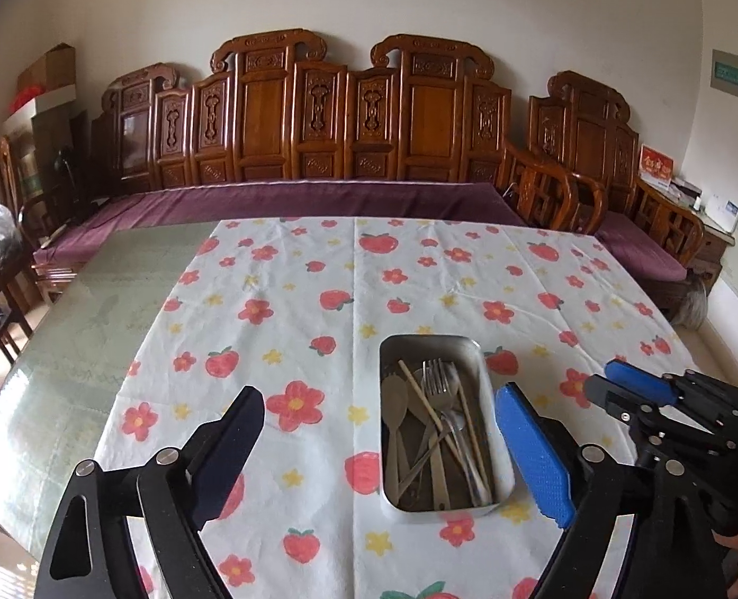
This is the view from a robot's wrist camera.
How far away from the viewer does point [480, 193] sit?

118.5cm.

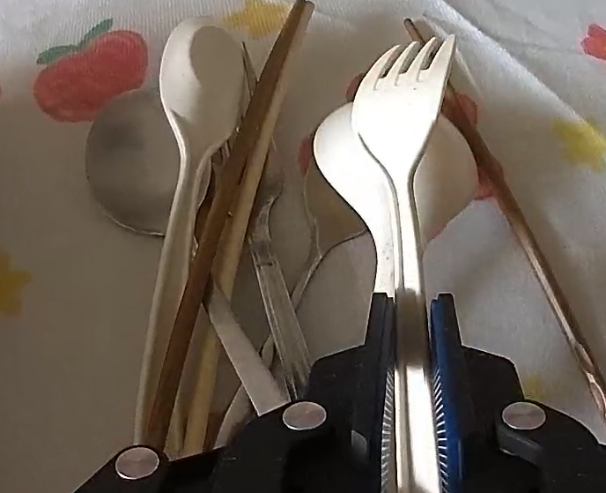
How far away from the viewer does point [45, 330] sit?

15.6cm.

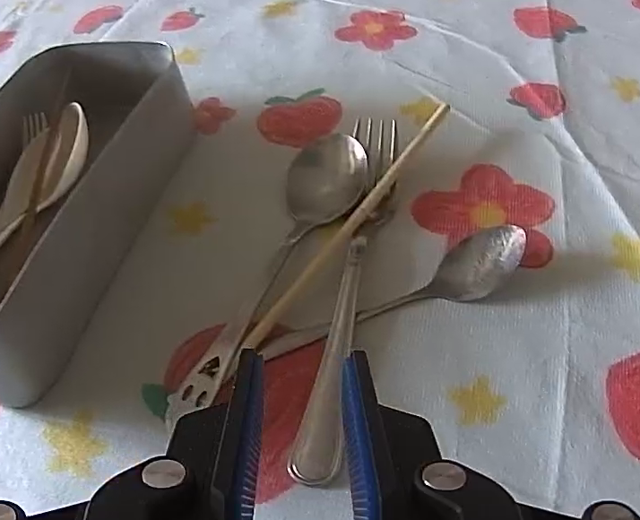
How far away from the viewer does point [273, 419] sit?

21.1cm.

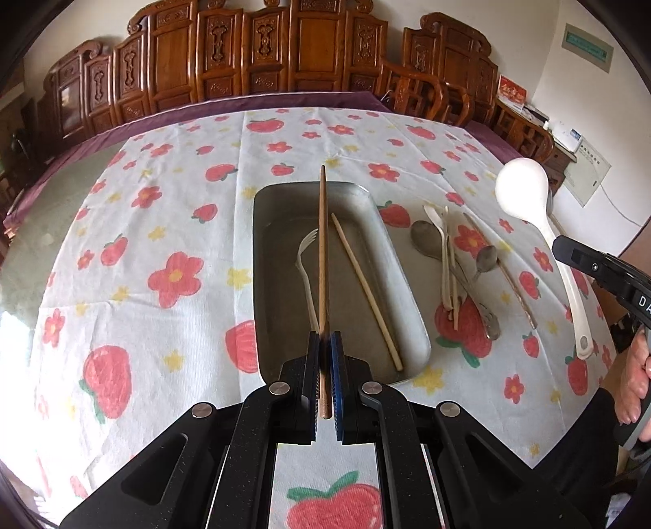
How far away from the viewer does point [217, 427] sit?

6.4cm.

